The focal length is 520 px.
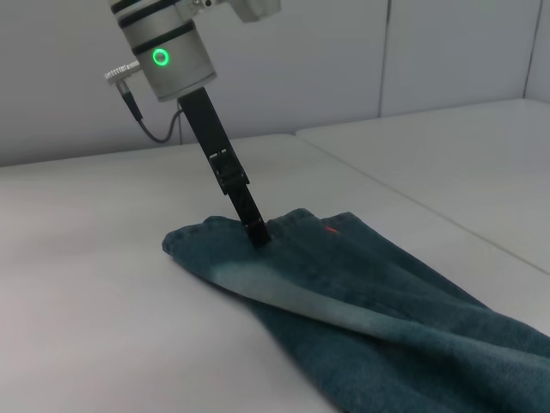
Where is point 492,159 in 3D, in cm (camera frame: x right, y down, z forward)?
(32.6, -7.5, 80.5)

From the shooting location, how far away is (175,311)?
0.442m

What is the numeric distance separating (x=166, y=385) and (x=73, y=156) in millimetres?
547

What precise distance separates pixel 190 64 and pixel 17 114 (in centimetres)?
44.9

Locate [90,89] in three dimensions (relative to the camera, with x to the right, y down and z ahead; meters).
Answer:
(-0.283, -0.178, 0.783)

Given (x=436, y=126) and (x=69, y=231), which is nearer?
(x=69, y=231)

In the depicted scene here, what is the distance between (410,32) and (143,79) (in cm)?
49.8

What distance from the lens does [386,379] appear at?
1.078ft

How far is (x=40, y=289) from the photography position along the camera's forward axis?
1.553 ft

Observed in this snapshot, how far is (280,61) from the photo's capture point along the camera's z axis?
891mm

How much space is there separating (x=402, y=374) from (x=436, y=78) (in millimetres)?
832

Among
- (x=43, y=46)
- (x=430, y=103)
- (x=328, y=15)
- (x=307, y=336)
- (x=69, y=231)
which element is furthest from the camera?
(x=430, y=103)

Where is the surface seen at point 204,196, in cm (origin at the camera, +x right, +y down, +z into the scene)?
(-9.8, -1.5, 67.1)

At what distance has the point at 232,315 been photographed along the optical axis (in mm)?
437

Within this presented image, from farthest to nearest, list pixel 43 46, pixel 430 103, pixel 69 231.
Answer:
pixel 430 103, pixel 43 46, pixel 69 231

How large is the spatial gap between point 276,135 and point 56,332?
576 millimetres

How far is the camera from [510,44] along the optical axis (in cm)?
109.3

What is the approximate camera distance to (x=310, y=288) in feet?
1.507

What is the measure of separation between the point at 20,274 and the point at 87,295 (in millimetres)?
83

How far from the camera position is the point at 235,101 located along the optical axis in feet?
2.906

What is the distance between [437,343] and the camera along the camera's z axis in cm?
32.6

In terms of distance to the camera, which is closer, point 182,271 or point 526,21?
point 182,271

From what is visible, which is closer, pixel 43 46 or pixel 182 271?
pixel 182 271
